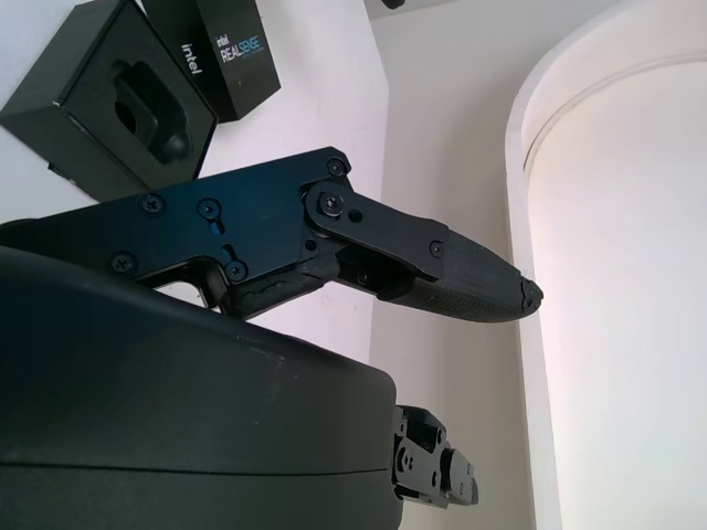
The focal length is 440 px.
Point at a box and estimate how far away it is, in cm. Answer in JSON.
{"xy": [106, 105], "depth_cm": 20.7}
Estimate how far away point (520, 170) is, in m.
0.898
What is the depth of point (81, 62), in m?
0.196
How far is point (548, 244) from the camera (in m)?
1.005
